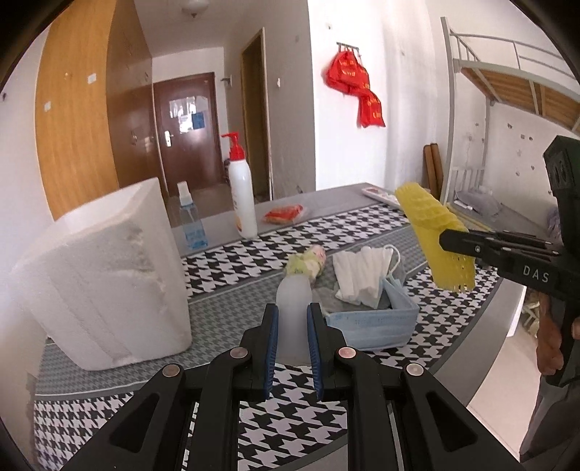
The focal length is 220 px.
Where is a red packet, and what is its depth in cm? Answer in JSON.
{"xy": [285, 214], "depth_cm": 44.9}
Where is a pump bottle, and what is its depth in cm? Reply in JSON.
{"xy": [241, 195], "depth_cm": 36.6}
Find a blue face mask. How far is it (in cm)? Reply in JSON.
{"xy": [373, 322], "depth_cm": 19.9}
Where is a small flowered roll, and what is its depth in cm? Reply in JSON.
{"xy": [306, 262], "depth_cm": 28.5}
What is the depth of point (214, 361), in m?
0.073
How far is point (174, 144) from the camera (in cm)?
291.3
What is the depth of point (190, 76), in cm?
244.6
